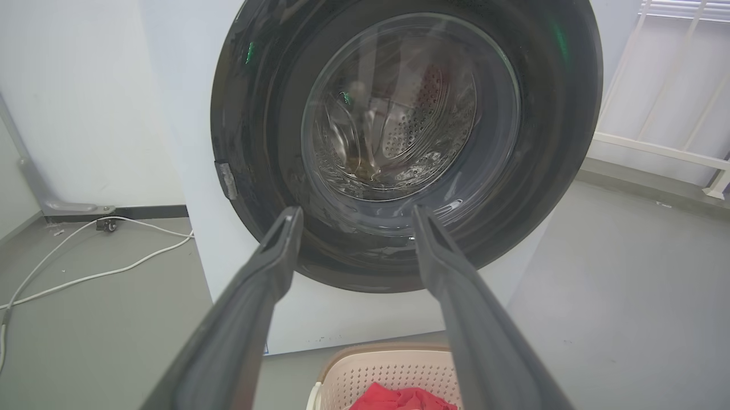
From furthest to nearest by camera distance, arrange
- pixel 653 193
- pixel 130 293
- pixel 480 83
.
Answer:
pixel 653 193, pixel 130 293, pixel 480 83

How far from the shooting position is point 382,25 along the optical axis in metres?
0.31

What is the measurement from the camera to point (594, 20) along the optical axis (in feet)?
0.96

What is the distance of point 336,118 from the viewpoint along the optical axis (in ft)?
1.28

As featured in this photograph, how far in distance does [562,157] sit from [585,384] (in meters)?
0.54

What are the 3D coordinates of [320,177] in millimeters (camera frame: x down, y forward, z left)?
(-29, 403, 64)

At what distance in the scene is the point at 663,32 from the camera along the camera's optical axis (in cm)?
121.2

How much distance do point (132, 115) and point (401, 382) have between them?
3.287ft

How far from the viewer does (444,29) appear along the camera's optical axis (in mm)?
323

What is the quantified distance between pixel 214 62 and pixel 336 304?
1.419ft

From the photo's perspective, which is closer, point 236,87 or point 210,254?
point 236,87

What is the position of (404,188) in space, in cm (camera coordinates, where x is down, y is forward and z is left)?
(-1.5, 47.9, -6.9)

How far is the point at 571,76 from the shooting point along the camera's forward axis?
33.5cm

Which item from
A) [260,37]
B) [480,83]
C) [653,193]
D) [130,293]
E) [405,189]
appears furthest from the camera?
[653,193]

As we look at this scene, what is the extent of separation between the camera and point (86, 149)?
0.83m

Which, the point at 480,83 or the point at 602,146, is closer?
the point at 480,83

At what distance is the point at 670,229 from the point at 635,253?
364mm

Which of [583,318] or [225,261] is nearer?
[225,261]

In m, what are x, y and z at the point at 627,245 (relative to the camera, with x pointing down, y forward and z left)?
(0.183, 1.017, -0.990)

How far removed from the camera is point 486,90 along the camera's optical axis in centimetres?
38.7

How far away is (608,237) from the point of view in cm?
105.7

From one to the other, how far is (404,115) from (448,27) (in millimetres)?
128

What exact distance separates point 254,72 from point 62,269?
3.153 feet
